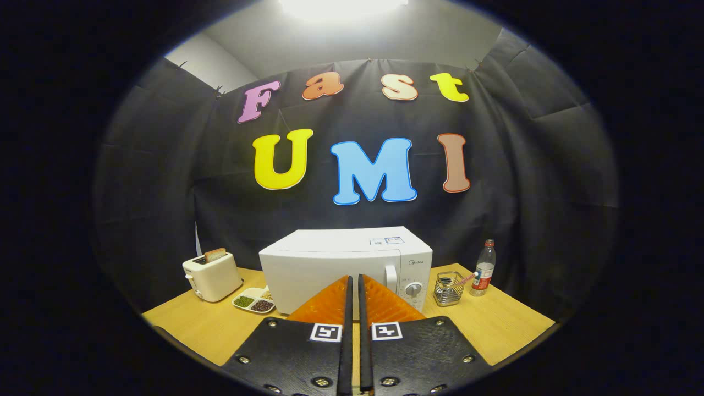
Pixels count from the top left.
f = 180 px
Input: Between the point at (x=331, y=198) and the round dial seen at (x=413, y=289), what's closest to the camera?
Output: The round dial seen at (x=413, y=289)
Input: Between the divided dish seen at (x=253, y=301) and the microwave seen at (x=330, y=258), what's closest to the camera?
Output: The microwave
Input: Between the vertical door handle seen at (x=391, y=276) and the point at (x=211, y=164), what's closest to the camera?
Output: The vertical door handle seen at (x=391, y=276)
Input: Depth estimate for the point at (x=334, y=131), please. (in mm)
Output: 732mm
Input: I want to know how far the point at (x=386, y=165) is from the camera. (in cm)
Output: 71.4cm
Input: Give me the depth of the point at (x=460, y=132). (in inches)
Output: 26.5in
